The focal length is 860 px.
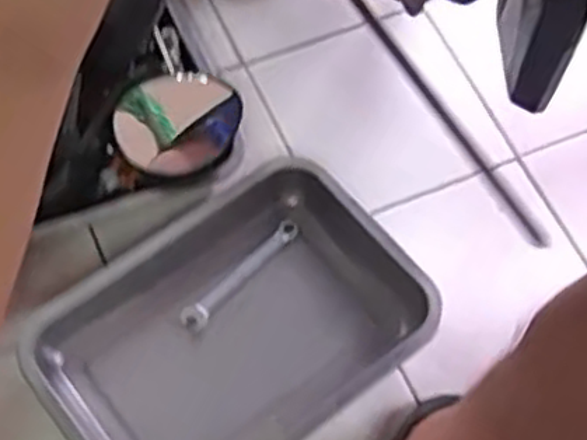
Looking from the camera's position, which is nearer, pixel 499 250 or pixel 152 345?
pixel 152 345

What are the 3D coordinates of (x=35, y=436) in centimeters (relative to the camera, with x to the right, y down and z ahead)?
(-21.0, 17.7, 67.5)

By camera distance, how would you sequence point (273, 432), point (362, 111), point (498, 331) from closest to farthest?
point (273, 432), point (498, 331), point (362, 111)

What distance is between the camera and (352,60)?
0.88 m

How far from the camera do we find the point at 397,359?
0.69 metres

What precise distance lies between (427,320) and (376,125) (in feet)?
0.75

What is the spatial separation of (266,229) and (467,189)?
0.639 feet

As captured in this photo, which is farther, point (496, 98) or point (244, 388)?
point (496, 98)

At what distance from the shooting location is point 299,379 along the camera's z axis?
70.9 centimetres

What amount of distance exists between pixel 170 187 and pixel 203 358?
154 mm

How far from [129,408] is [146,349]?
5.3cm

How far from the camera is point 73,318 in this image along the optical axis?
71.5cm

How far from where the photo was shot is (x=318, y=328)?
73.1 centimetres

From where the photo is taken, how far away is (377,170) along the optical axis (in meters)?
0.82

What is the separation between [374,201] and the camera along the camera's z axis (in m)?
0.81

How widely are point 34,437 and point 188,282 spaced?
0.604 ft

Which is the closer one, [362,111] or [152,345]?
[152,345]

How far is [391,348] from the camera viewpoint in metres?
0.70

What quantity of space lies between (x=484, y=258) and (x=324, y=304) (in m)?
0.16

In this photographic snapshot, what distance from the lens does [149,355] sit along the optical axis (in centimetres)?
71.9

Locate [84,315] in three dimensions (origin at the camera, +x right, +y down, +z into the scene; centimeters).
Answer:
(-17.9, 8.2, 71.6)

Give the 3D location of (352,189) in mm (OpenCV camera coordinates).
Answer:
(53, -27, 809)

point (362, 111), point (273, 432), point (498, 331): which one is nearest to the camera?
point (273, 432)
